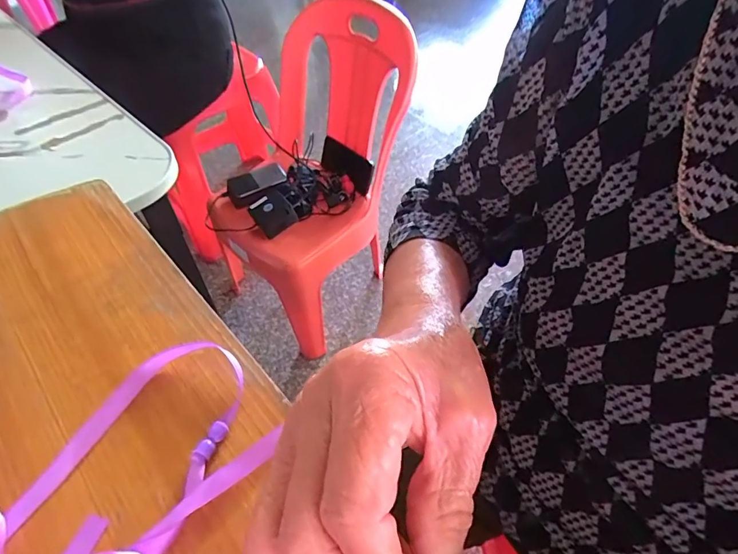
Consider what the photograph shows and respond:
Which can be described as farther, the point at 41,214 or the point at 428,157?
the point at 428,157

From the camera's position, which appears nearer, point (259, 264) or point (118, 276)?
point (118, 276)

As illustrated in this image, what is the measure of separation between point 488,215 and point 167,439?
0.239 m

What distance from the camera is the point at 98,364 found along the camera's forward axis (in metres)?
0.249

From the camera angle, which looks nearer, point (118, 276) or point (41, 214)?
point (118, 276)

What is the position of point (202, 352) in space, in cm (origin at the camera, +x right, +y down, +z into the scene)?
(-9.8, 4.4, 25.5)

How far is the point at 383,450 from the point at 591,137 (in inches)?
7.22

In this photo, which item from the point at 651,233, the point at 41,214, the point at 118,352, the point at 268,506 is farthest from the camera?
the point at 41,214

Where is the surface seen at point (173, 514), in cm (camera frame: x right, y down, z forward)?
(-8.9, 10.7, 19.5)

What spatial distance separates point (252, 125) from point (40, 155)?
1.034 m

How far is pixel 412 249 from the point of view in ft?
0.935

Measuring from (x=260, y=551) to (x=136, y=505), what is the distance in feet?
0.318

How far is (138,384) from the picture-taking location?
0.237 m

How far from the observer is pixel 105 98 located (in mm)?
521

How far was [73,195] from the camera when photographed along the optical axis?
0.349 metres

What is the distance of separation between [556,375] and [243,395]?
7.22 inches

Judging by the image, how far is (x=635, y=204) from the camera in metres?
0.208

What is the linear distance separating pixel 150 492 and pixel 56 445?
6.1 centimetres

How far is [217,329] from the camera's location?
27.3cm

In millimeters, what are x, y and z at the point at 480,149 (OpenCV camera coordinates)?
(72, -83, 280)

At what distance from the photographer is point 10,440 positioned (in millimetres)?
221

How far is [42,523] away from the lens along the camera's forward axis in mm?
196

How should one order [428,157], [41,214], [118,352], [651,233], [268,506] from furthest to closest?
[428,157] → [41,214] → [118,352] → [651,233] → [268,506]
